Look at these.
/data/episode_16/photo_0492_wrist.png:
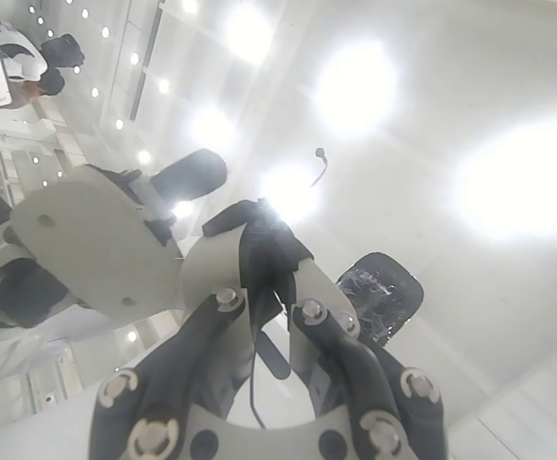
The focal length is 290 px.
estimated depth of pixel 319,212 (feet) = 14.3
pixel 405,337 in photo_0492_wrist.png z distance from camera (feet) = 13.4
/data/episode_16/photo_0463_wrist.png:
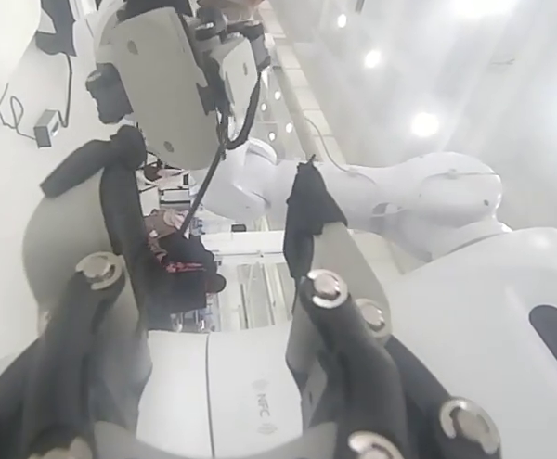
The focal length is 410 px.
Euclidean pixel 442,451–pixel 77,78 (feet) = 10.8
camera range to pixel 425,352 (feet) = 1.2
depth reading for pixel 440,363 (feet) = 1.2
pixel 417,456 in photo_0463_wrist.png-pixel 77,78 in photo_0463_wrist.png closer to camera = pixel 417,456 in photo_0463_wrist.png
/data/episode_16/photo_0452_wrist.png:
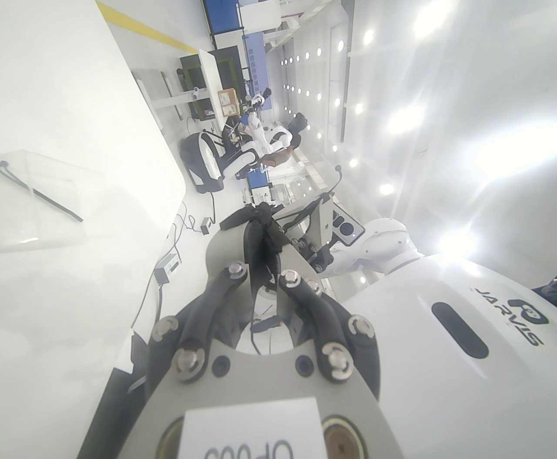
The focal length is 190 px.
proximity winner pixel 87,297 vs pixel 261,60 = pixel 87,297
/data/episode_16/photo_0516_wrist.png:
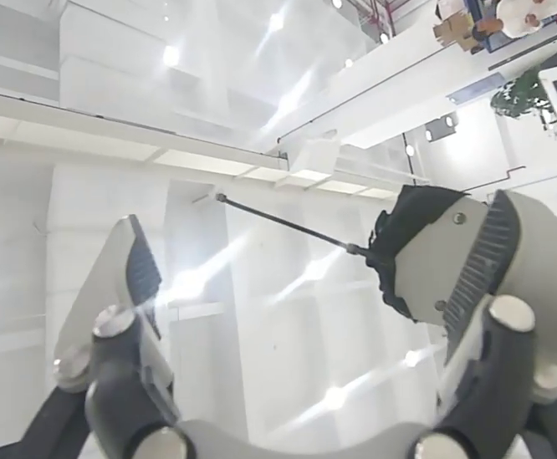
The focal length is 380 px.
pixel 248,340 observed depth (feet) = 13.6
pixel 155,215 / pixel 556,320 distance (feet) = 12.0
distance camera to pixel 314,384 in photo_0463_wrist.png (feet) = 0.3
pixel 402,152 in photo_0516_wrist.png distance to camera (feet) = 23.5
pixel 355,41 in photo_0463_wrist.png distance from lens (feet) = 19.2
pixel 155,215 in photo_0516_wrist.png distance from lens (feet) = 11.6
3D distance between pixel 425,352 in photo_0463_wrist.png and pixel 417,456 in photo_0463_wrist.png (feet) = 1.0
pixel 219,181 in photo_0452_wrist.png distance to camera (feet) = 7.7
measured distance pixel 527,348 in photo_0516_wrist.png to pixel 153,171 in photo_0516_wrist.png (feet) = 11.9
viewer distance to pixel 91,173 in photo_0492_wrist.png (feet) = 0.4
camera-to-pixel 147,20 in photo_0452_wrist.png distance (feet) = 6.7
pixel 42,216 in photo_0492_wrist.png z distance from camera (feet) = 0.4
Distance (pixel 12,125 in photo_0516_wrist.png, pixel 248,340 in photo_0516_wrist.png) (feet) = 9.4
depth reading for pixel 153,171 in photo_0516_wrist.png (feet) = 11.4
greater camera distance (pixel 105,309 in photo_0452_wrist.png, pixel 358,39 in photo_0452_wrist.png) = pixel 358,39 in photo_0452_wrist.png
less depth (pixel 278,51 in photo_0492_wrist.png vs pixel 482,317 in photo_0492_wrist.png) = pixel 482,317 in photo_0492_wrist.png
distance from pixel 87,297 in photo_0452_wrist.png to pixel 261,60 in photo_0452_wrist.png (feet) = 22.9
